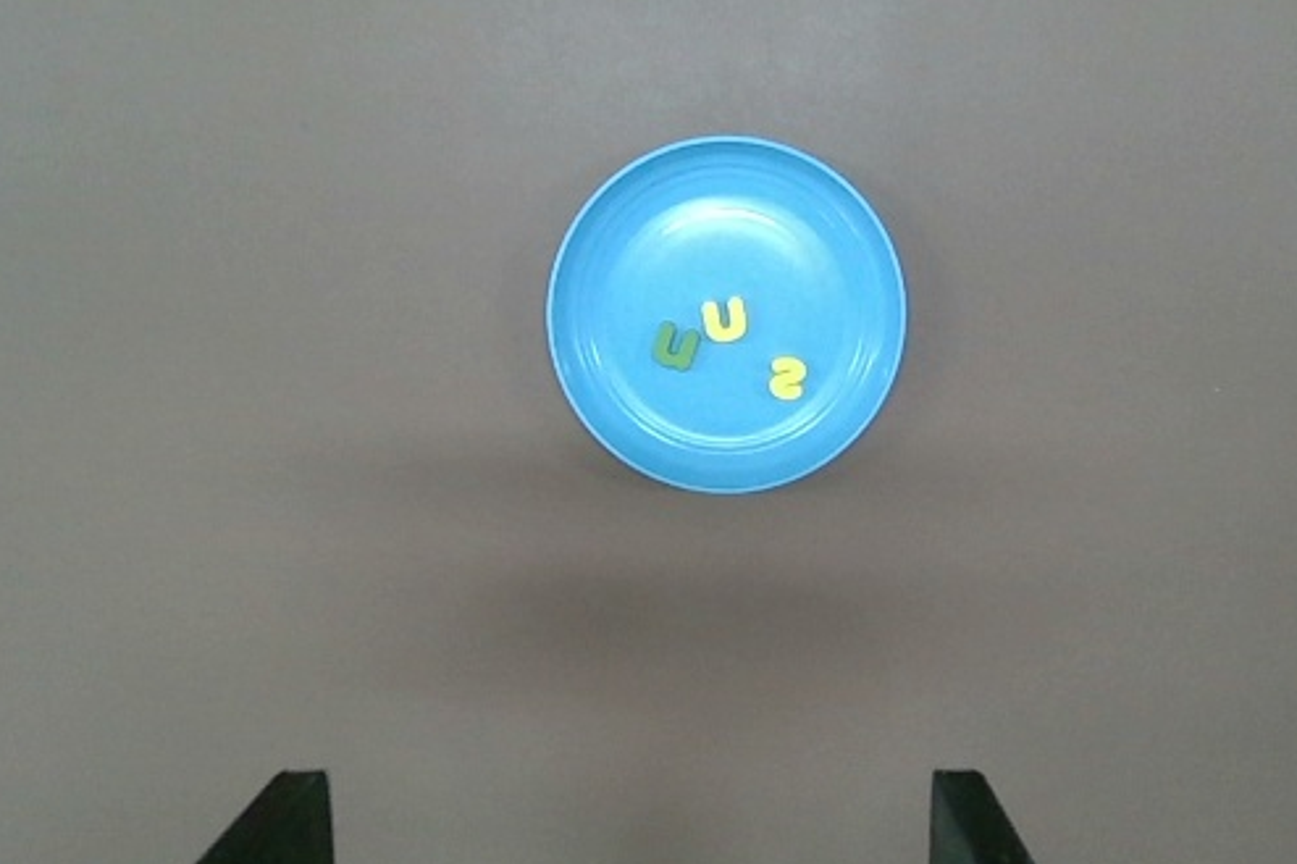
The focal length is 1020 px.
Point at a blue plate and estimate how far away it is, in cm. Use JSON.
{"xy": [731, 437], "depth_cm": 58.9}
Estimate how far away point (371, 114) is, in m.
0.565
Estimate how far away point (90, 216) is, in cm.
57.6
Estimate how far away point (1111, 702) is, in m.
0.629
